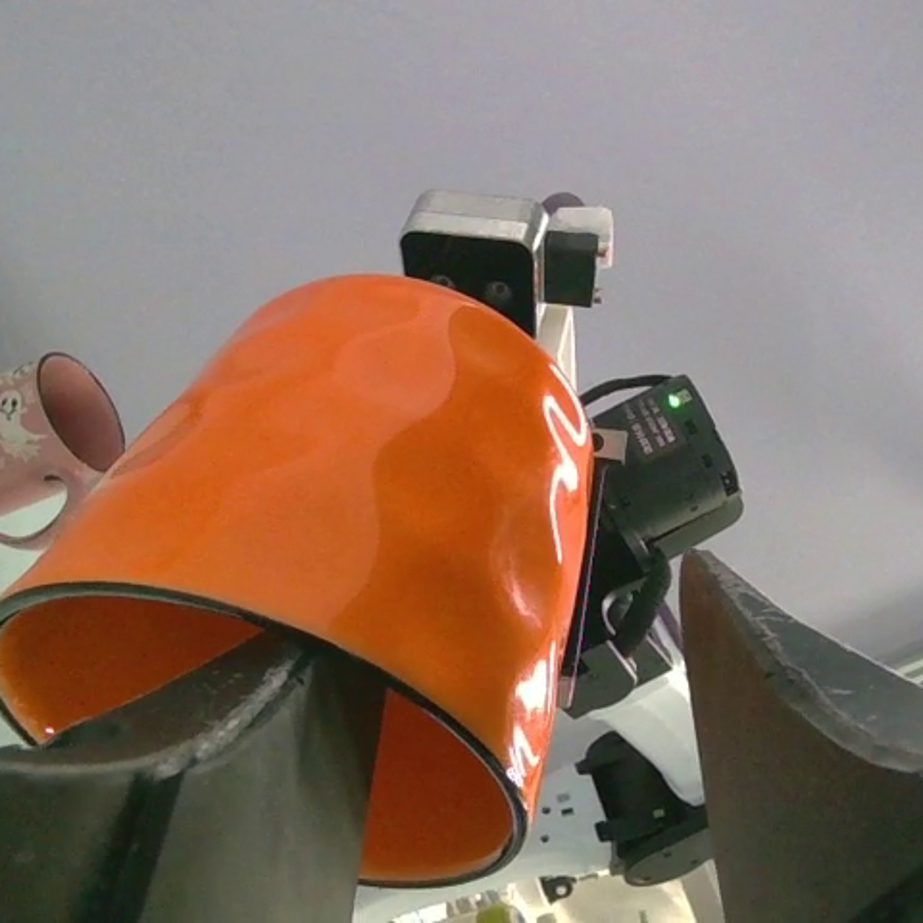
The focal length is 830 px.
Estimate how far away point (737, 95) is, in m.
0.720
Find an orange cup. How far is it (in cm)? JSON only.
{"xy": [345, 500], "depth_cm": 10.9}
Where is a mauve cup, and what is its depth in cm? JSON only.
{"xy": [16, 441], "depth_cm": 51.1}
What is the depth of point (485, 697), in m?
0.105
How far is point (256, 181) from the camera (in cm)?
68.8
